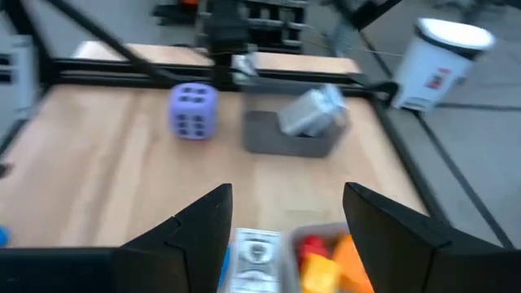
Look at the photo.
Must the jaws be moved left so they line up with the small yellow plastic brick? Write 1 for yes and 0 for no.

0

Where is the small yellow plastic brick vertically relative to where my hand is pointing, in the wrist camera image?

Down by 17.8 centimetres

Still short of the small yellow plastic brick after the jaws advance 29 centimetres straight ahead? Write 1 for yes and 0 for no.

0

